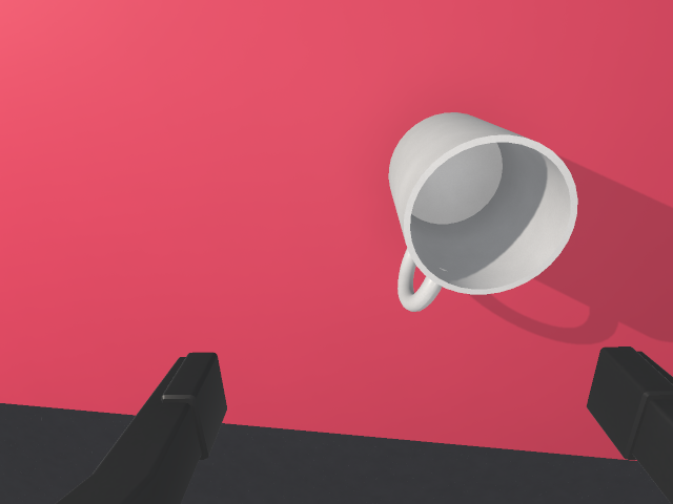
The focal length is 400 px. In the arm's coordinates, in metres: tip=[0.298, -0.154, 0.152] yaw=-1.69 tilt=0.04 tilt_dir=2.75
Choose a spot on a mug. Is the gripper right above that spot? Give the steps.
Mug: at (476, 207)
Spot straight below the gripper: (372, 173)
Gap right in the image ≈ 0.071 m
Gap up in the image ≈ -0.025 m
Image right, in the arm's axes = (cos(yaw), sin(yaw)) = (cos(-1.69), sin(-1.69)) = (-0.119, -0.993)
Image up, in the arm's axes = (-sin(yaw), cos(yaw)) = (0.993, -0.119)
Move = gap right × image right + gap up × image up = 0.071 × (-0.119, -0.993) + (-0.025) × (0.993, -0.119) = (-0.033, -0.068) m
Goal = tip + move = (0.298, -0.154) + (-0.033, -0.068) = (0.265, -0.222) m
Length of the move = √((-0.033)² + (-0.068)²) = 0.076 m
Lined up (within 0.02 m)? 0.076 ≥ 0.02, so no
